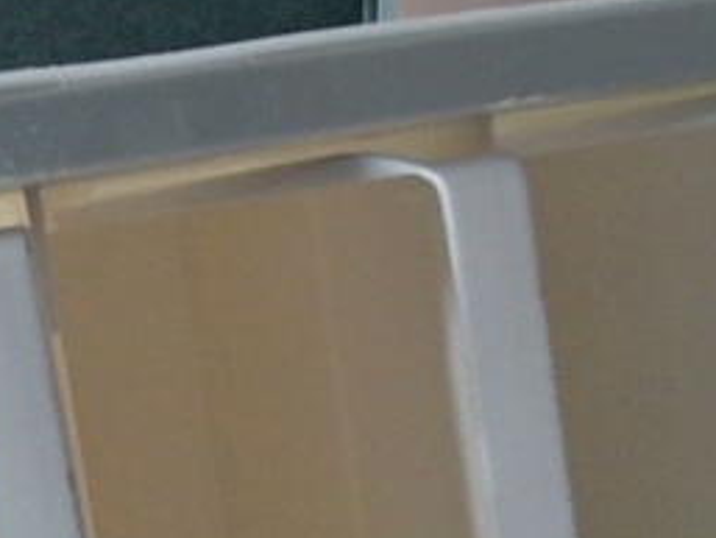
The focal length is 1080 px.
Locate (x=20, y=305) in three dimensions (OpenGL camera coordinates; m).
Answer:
(-0.041, -0.004, -0.127)

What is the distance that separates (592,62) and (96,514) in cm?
20.7

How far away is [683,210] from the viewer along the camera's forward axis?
0.186m

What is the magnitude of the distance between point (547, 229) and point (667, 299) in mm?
28

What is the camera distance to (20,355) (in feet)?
0.417

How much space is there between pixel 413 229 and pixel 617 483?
0.060 metres

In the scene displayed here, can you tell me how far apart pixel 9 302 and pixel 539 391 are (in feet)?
0.239

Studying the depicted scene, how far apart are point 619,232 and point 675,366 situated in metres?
0.027

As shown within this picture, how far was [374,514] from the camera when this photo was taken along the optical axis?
0.205m

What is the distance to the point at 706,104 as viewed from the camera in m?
0.171

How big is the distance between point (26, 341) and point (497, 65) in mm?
69

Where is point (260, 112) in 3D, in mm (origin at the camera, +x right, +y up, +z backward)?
(-12, 19, -134)

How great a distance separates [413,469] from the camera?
0.183 metres

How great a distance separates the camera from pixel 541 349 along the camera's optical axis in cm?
15.3

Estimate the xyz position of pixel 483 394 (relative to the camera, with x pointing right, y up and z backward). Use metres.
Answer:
(0.017, -0.017, -0.151)

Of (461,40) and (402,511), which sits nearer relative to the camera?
(461,40)

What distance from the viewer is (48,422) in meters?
0.128

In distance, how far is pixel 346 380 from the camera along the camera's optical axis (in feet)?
0.685

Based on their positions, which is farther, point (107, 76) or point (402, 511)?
point (402, 511)

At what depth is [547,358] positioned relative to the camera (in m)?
0.154
